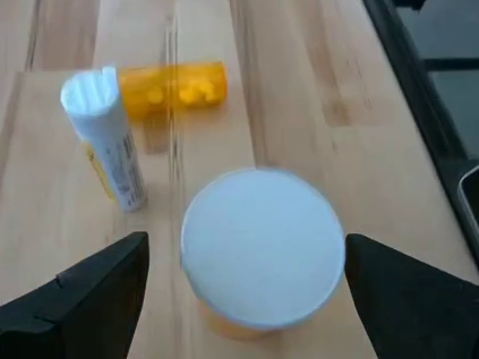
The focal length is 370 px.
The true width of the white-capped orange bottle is 1.7 inches.
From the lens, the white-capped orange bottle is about 3.8 inches away.
